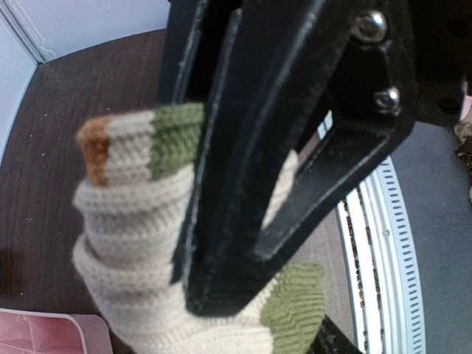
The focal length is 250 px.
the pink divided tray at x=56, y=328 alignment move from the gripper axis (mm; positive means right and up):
-302, -239
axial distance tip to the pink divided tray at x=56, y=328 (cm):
9.0
